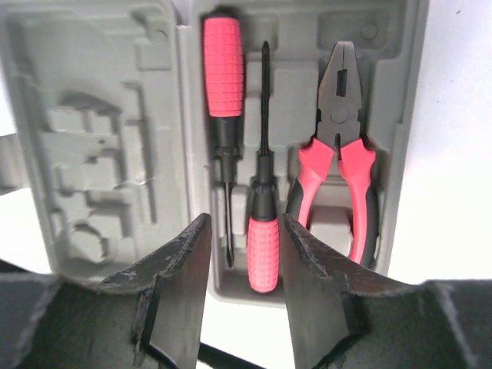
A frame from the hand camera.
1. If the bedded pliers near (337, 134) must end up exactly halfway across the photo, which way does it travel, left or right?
left
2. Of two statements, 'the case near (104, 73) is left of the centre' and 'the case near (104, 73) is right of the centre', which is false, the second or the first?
the second
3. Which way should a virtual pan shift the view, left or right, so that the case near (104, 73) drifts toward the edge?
right
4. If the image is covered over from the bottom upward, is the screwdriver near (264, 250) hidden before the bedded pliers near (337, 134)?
yes
